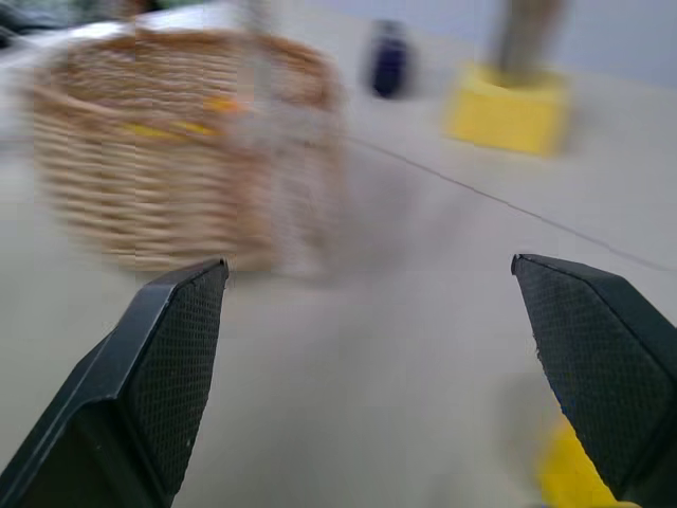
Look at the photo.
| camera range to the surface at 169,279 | 3.1 inches. |
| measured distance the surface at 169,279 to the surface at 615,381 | 3.1 inches. |
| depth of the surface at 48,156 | 8.6 inches. |
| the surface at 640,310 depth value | 2.6 inches. |
